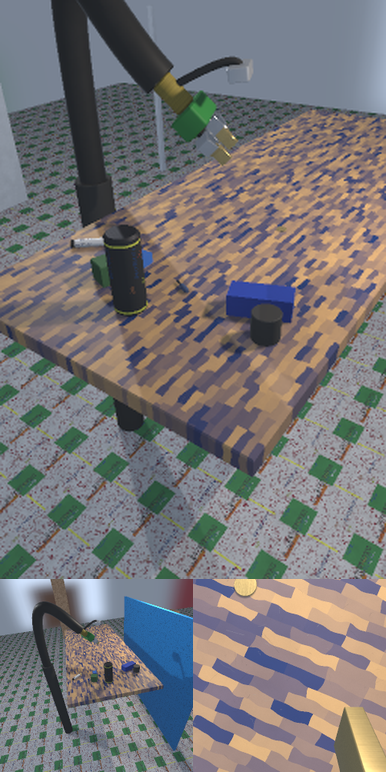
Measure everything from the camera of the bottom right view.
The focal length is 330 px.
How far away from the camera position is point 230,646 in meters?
0.28

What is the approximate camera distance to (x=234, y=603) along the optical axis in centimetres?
28.1

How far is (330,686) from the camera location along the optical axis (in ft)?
0.94

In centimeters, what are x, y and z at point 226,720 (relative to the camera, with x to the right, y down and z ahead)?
(-5.4, 3.9, 27.9)

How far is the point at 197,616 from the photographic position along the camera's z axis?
10.96 inches

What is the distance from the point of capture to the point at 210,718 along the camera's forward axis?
0.913 feet

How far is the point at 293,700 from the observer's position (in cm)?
28.3

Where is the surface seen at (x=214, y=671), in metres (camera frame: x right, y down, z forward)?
(-0.065, -0.004, 0.279)

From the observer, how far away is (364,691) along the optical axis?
0.29 meters

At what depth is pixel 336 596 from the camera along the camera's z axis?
0.29 metres

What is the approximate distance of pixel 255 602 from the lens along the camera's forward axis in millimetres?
282

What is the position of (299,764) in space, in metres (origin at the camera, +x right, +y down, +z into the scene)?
(0.007, 0.073, 0.283)
